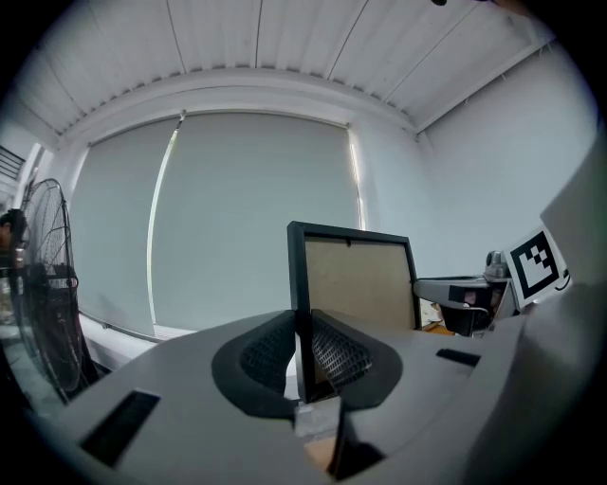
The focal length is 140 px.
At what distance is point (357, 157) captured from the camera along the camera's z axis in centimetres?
145.8

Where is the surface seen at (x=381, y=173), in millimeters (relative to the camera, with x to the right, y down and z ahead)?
(773, -676, 1299)

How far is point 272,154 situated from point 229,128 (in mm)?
597

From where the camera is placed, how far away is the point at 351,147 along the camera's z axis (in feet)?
5.004

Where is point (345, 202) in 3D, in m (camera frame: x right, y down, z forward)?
(0.399, -0.379, 1.399)

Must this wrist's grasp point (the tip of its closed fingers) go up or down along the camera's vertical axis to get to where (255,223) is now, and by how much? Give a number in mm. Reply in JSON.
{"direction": "up", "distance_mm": 192}

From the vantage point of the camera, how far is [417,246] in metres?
1.321

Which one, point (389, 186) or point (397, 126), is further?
point (397, 126)

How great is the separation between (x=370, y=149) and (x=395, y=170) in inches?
14.96

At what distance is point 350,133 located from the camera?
153.5 cm

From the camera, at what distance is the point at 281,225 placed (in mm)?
1209

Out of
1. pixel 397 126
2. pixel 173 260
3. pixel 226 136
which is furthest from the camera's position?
pixel 397 126

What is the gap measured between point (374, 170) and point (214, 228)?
5.153 feet

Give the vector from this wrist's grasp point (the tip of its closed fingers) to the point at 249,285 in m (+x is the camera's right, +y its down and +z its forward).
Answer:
(-0.465, 0.321, 0.983)

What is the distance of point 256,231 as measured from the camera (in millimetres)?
1154

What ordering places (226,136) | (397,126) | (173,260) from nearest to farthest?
(173,260), (226,136), (397,126)

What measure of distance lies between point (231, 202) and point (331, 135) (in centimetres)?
135.2

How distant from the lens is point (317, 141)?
1413 mm

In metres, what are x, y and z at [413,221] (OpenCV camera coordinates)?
(1.157, -0.200, 1.343)

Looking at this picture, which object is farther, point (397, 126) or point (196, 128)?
point (397, 126)

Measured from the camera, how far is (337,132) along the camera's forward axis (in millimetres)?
1508

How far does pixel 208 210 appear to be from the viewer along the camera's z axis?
1071mm

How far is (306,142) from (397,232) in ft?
4.345

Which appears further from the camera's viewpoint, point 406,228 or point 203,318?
point 406,228

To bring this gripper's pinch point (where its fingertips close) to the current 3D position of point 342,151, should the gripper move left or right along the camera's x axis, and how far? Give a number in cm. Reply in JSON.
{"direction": "right", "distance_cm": 41.6}

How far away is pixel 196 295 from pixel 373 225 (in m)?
1.663

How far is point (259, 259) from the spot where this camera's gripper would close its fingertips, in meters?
1.102
